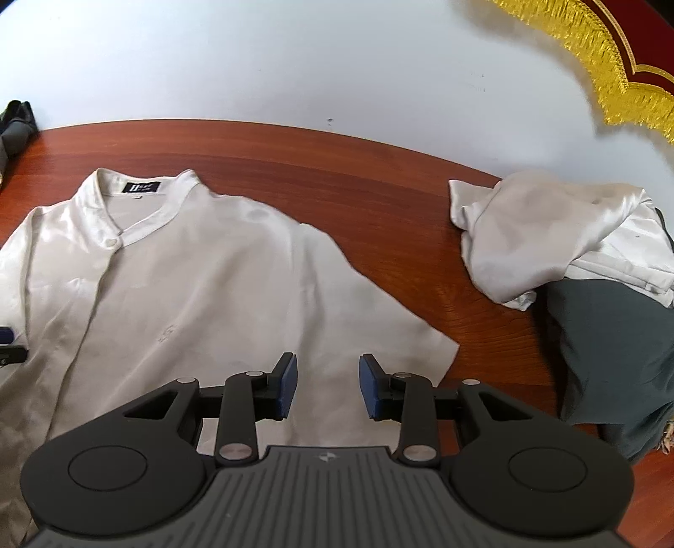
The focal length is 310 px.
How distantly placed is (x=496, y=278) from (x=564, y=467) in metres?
0.261

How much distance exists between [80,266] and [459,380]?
39.3 centimetres

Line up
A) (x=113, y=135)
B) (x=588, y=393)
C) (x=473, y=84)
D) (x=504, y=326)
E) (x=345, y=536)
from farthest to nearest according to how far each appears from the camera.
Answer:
(x=113, y=135), (x=473, y=84), (x=504, y=326), (x=588, y=393), (x=345, y=536)

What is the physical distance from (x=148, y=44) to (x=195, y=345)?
1.536 ft

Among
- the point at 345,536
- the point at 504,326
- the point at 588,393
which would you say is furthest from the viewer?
the point at 504,326

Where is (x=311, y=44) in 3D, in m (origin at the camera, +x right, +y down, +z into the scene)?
(-0.022, -0.320, 0.332)

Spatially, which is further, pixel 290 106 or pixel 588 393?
pixel 290 106

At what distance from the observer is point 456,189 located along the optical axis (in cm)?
38.5

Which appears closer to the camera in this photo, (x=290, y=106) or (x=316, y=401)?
(x=316, y=401)

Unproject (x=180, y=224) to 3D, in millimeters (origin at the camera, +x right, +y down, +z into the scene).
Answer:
(-155, -62, 301)

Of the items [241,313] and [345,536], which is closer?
[345,536]

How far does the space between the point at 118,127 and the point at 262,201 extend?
37.7cm

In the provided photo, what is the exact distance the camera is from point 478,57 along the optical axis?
29.9 cm

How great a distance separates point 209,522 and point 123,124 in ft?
2.064

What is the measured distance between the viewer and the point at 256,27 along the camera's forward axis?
1.030ft

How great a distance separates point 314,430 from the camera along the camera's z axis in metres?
0.214

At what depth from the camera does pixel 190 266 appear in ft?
0.910

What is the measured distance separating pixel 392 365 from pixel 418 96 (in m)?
0.358

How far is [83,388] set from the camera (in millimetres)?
197

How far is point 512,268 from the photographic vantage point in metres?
0.254

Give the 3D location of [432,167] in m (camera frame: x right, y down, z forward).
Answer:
(0.154, -0.171, 0.423)

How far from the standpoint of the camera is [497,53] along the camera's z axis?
28.5 cm

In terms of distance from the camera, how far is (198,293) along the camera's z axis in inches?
10.32
